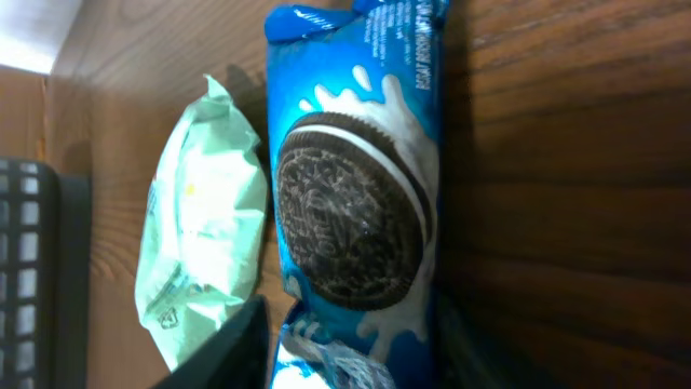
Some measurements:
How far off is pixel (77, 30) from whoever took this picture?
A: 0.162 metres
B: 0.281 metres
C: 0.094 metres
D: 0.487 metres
D
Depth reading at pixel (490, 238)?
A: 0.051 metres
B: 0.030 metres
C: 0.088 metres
C
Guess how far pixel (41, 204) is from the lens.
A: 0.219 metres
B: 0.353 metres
B
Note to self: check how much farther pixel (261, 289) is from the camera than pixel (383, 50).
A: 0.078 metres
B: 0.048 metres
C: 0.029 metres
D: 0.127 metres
A
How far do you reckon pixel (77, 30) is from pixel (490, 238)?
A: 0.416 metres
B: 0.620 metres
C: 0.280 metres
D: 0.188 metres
B
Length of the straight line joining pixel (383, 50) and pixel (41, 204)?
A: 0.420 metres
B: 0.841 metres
A
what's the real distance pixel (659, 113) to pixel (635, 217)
0.020 metres
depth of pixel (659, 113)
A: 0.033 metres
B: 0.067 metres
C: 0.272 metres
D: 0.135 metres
B
